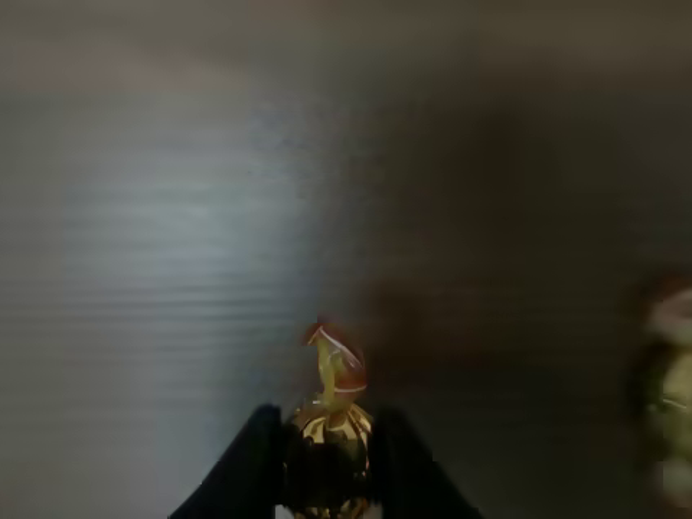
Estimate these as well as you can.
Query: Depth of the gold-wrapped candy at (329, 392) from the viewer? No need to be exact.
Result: 0.08 m.
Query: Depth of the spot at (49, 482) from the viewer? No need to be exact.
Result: 0.12 m.
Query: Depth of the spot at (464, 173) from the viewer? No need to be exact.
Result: 0.11 m.
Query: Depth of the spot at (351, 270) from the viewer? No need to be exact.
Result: 0.11 m.
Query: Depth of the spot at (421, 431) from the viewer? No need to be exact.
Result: 0.12 m.
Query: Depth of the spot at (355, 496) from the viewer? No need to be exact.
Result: 0.08 m.
